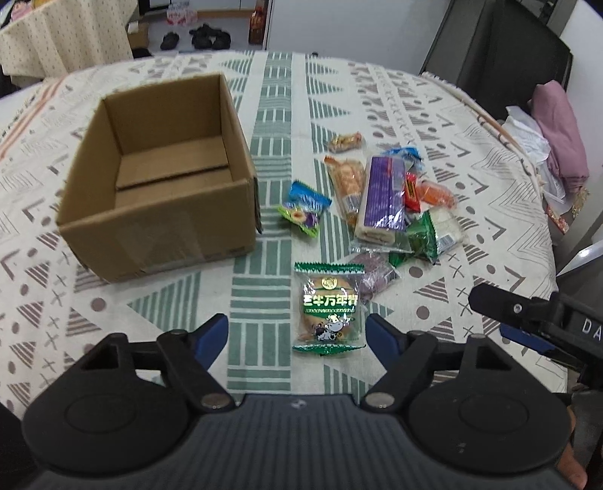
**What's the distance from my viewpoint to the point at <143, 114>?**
27.2 centimeters

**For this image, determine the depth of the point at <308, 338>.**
23.2 centimeters

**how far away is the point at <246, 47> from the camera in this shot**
145.6 centimeters

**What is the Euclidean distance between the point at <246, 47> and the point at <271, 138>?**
163.3 centimeters

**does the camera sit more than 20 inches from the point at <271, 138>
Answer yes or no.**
no

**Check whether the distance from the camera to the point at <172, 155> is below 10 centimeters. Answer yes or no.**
no

